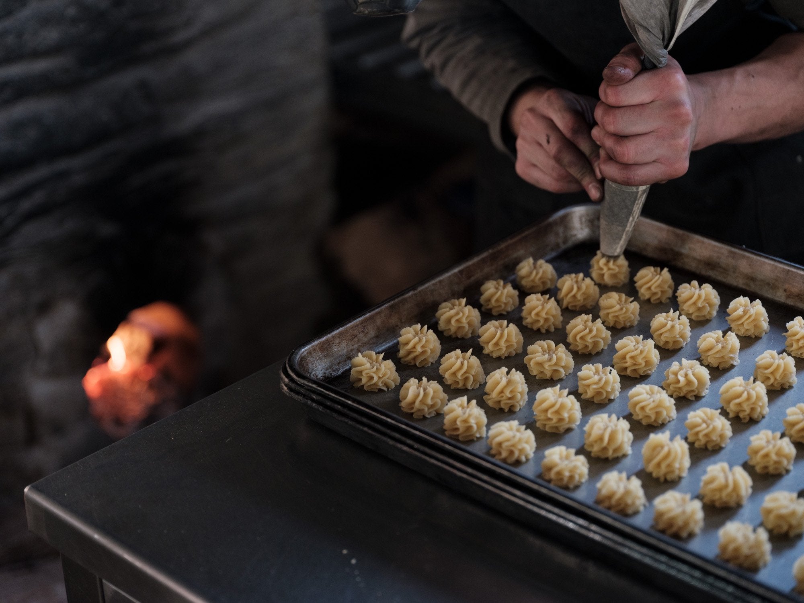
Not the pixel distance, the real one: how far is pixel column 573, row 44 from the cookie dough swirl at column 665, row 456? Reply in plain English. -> In the real scene, pixel column 573, row 44 and the cookie dough swirl at column 665, row 456 are separated by 18.2 in, point to point.
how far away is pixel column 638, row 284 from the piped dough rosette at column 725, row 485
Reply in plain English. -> A straight line from the piped dough rosette at column 725, row 485 to pixel column 638, row 284 would be 10.8 in long.
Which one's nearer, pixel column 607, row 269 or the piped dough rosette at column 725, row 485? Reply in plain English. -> Measured from the camera, the closer of pixel column 607, row 269 and the piped dough rosette at column 725, row 485 is the piped dough rosette at column 725, row 485.
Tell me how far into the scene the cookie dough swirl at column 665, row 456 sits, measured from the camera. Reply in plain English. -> From where the picture was taken, the cookie dough swirl at column 665, row 456 is about 34.8 in away.
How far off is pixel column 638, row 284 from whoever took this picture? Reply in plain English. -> The z-distance from the camera to pixel column 638, row 284 is 43.2 in.
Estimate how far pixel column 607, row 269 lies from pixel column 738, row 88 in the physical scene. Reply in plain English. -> From pixel column 738, row 88 to pixel column 607, row 269 it is 7.2 in.
